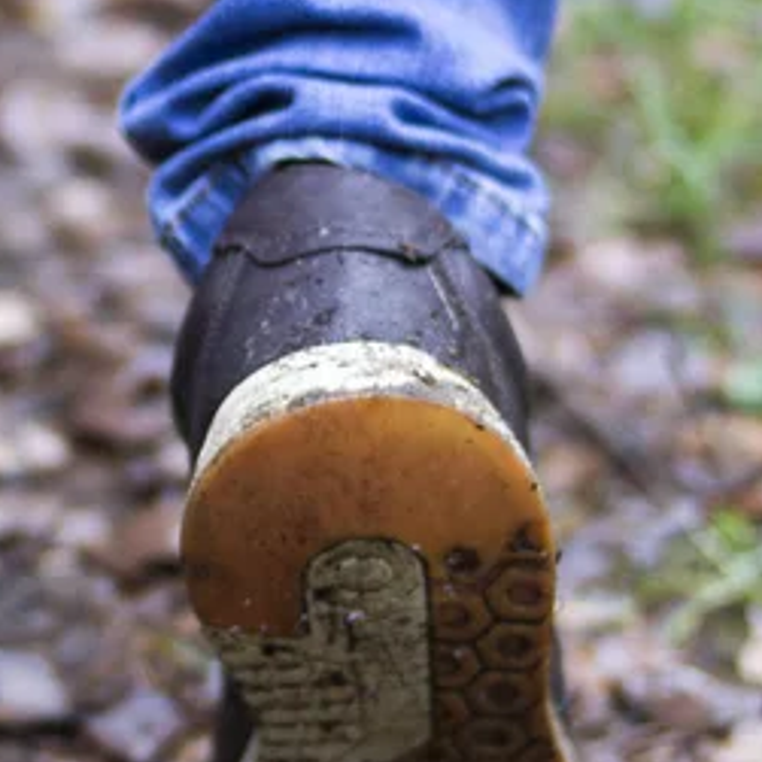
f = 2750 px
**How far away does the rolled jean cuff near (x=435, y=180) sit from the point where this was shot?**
0.65 metres

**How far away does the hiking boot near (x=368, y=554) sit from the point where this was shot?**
0.60 metres

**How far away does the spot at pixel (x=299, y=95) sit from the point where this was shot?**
0.65 metres

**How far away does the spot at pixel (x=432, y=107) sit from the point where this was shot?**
0.65 metres

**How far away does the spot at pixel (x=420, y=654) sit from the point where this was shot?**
0.62 metres

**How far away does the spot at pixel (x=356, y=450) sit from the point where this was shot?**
0.59 metres

